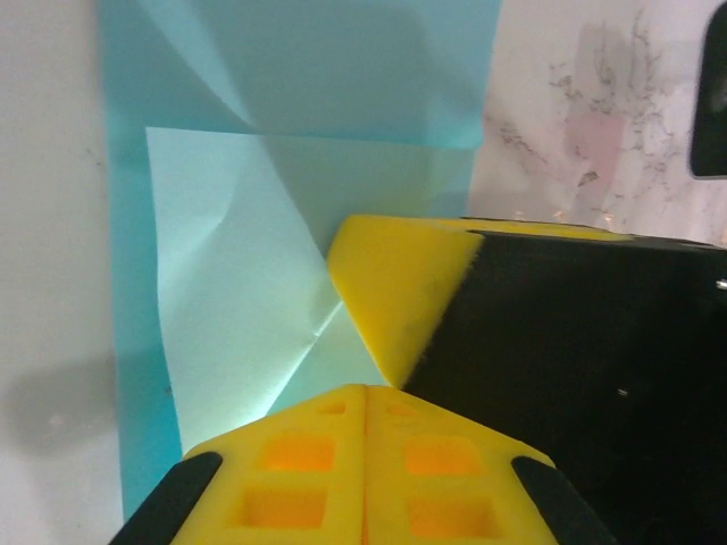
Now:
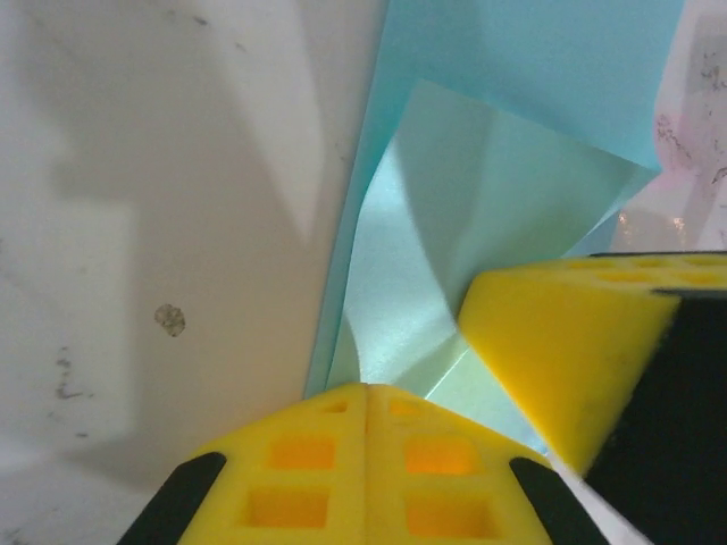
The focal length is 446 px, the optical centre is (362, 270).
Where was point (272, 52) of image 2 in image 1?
out of view
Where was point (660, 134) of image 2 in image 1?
[506, 140]
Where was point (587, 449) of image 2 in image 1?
moved
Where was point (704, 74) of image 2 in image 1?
[553, 83]
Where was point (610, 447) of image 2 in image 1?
moved
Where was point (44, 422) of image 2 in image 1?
out of view
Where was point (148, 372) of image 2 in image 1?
out of view
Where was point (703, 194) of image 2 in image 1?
[568, 197]
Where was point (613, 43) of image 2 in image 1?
[434, 52]
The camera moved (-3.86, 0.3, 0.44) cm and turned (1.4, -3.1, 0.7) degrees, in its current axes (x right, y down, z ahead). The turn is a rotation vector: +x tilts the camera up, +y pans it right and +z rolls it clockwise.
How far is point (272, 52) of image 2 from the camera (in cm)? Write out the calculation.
In image 1: out of view, so can't triangulate
Estimated depth ≈ 6.4 cm
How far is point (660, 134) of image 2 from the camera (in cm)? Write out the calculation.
In image 1: (506, 140)
Lens distortion: small
With the camera's turn undone = (506, 140) rotated by (-1.4, 3.1, -0.7) degrees = (530, 147)
Disparity in x = 530 - 660 = -130 px
Pixels from centre = 530 - 362 = 168 px
Depth = (focal length × move right - pixels from centre × move ahead) / disparity = (446 × (-3.86) - 168 × 0.44) / (-130) = (-1721.56 - 73.92) / (-130) = -1795.48 / (-130) = 13.8 cm
